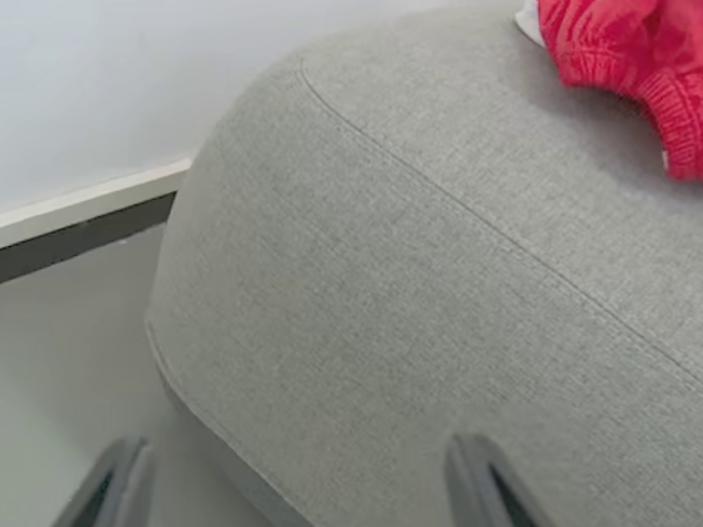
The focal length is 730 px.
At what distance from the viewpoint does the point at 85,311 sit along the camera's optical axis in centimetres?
65.7

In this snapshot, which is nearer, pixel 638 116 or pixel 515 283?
pixel 515 283

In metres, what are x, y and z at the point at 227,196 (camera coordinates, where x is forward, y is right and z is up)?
(0.417, -0.070, 0.037)

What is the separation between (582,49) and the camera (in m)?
0.397

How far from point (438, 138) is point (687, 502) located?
0.679 feet

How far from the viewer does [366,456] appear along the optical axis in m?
0.395

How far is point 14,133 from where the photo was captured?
0.573 meters

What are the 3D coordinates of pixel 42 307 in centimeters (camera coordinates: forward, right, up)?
(64.2, -28.2, -3.8)

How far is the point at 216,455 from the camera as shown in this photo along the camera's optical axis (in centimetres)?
50.0

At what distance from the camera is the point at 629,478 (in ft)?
1.056

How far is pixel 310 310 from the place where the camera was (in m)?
0.391

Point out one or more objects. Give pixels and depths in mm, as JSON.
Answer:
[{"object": "light-grey seat", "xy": [668, 427], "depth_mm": 320}]

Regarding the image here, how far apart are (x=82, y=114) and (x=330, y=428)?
0.374 m

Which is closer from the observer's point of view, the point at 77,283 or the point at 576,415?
the point at 576,415

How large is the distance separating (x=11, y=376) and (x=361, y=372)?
1.132ft

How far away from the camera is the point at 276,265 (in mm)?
399

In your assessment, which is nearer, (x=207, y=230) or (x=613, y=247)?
(x=613, y=247)

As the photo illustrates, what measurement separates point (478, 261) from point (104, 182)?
0.455 meters
